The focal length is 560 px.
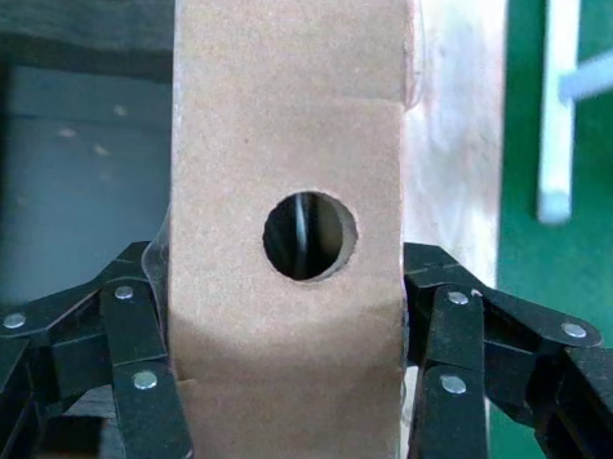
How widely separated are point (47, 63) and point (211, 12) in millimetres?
376

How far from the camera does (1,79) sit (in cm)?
43.9

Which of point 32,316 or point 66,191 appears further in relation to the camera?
point 66,191

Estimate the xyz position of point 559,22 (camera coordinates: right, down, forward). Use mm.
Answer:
(236, -195, 546)

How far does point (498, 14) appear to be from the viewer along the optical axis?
537mm

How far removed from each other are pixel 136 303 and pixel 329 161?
0.050 metres

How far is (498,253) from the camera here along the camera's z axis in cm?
55.7

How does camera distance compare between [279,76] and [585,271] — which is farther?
[585,271]

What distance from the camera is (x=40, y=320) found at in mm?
104

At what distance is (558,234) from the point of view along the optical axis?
0.571 m

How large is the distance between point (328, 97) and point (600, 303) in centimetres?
55.7

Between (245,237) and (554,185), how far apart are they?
503 mm

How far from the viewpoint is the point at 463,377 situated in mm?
97

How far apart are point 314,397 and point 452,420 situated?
4.1cm

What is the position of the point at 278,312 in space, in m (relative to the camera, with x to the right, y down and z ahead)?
(-0.006, 0.017, 0.120)

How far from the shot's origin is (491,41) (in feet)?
1.762

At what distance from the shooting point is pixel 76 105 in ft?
1.497

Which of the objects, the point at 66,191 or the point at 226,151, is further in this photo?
the point at 66,191

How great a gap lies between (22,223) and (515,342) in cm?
43.9

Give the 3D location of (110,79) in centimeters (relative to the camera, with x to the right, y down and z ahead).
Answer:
(-16.6, -12.8, 45.8)

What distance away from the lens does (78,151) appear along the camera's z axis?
18.15 inches
